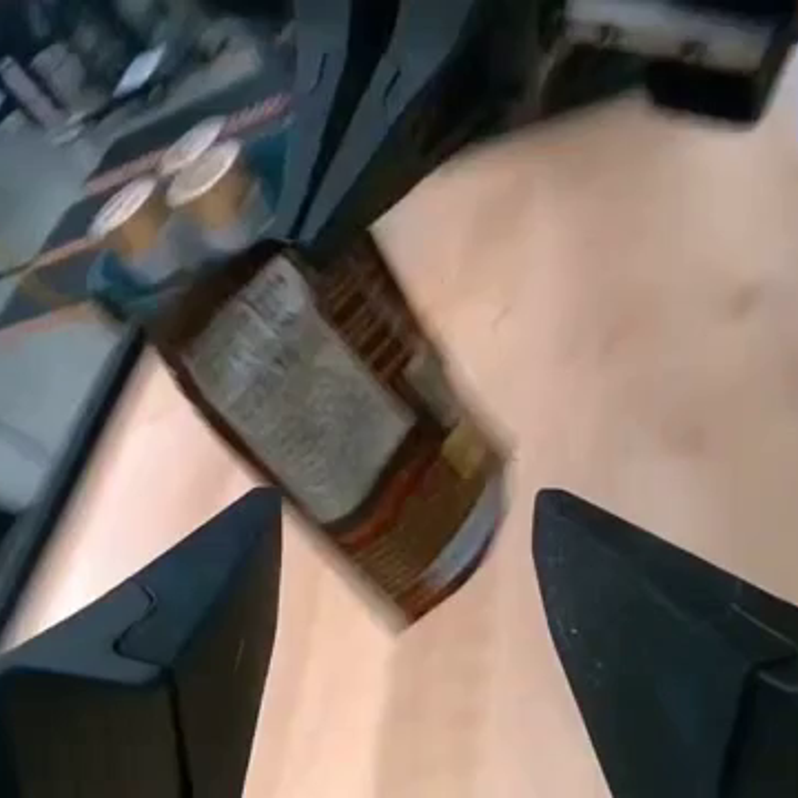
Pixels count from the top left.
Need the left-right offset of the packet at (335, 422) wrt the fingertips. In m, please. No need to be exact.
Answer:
left: 0.01m
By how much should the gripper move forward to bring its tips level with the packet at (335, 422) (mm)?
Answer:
83mm
